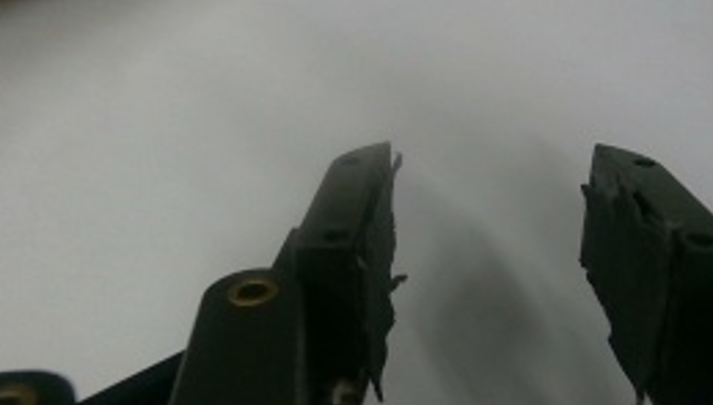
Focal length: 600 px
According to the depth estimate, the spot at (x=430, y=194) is 14 centimeters from the camera.
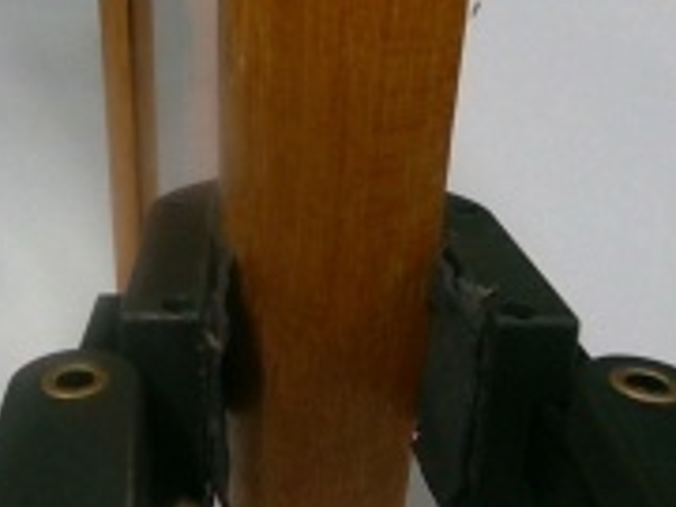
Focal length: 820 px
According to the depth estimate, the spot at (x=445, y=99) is 8 centimeters from the camera.
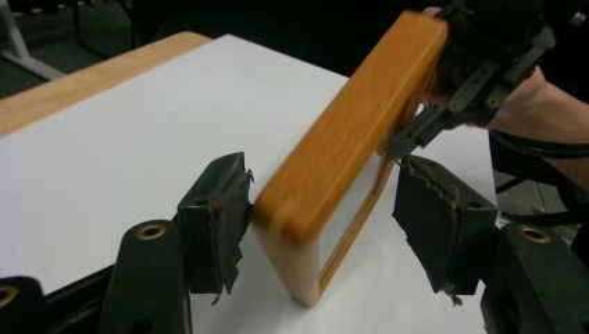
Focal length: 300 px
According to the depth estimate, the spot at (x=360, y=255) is 27 centimeters from the camera.
